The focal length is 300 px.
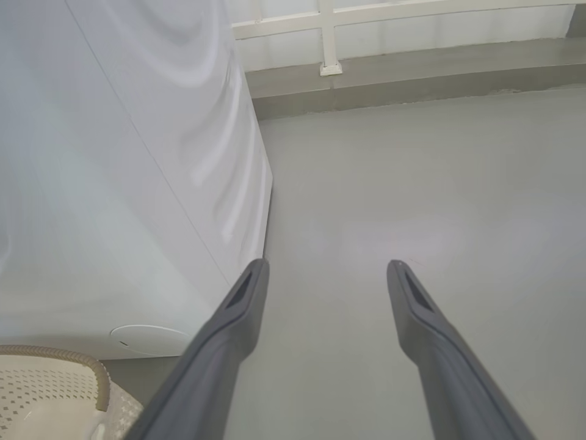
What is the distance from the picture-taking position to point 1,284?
319mm

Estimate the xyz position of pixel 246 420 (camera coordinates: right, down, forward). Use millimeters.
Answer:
(-62, 266, 385)

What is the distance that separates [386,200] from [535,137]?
1.397 ft

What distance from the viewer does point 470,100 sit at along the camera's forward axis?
89.1 centimetres

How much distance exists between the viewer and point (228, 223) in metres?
0.431

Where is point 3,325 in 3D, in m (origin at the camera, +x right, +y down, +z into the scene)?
(-0.366, 0.133, 0.390)

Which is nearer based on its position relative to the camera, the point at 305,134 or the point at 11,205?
the point at 11,205

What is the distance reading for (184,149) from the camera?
32.9 centimetres

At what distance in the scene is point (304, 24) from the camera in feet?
3.166

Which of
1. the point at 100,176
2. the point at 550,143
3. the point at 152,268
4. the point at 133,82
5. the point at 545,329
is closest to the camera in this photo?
the point at 100,176

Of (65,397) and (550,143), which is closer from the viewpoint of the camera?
(65,397)

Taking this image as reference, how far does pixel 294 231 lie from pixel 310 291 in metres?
0.157

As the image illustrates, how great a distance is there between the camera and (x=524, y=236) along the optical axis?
1.629ft

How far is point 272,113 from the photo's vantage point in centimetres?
102.9

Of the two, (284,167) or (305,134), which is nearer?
(284,167)

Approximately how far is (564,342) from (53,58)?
23.09 inches

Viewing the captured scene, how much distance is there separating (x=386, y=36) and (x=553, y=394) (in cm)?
111.0

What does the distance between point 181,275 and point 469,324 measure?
392 mm

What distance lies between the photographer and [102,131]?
218mm

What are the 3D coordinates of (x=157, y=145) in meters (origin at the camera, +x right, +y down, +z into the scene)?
(-0.117, -0.064, 0.279)

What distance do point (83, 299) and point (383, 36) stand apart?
1.140 m

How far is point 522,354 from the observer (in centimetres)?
35.7

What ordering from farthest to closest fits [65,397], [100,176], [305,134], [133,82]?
[305,134] > [65,397] > [133,82] > [100,176]
